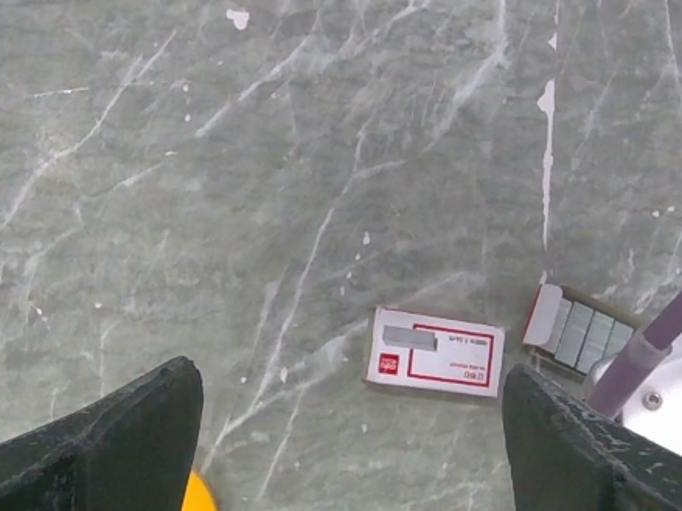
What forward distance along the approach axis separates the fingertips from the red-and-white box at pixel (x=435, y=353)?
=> Around 11.1 centimeters forward.
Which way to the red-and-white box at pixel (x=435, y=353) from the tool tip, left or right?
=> The answer is right.
